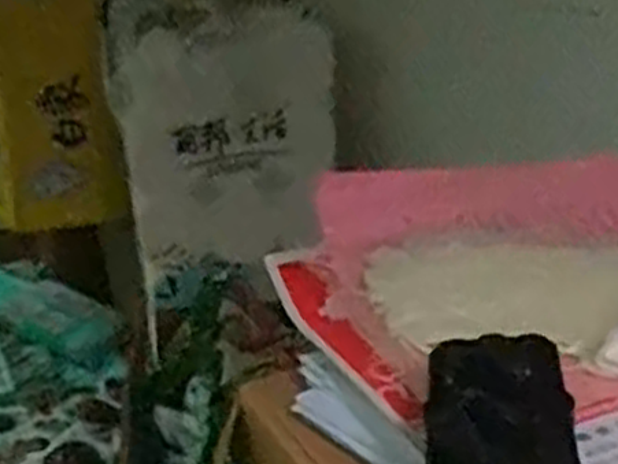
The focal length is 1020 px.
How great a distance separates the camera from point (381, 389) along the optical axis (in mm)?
452

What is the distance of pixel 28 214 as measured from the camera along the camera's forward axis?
1.26 metres

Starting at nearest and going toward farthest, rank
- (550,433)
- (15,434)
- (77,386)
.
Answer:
(550,433) → (15,434) → (77,386)

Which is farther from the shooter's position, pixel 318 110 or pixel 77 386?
pixel 77 386

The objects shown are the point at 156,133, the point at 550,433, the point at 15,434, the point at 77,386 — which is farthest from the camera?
the point at 77,386

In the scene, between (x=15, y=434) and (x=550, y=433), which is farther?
(x=15, y=434)

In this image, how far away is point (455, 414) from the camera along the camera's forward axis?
37.7 centimetres

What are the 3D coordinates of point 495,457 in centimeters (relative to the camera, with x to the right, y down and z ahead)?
(6.5, 7.8, 35.5)

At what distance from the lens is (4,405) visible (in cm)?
121.1

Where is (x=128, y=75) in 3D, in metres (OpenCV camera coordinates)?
(-0.180, -0.155, 1.016)

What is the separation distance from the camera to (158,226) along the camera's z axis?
3.414 feet

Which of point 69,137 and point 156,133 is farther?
point 69,137

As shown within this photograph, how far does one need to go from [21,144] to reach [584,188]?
28.45 inches

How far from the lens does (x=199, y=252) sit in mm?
1052

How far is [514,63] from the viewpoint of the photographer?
3.684ft

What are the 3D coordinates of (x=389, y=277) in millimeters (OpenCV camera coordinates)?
(41, 23, 517)

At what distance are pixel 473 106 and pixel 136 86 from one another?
1.193 ft

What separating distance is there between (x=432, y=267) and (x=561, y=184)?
0.456 feet

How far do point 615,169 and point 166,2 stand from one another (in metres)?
0.52

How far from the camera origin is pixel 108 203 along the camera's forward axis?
1.26m

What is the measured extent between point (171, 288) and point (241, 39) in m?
0.27

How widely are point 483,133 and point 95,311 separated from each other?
56.8 cm

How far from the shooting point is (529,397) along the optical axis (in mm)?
382
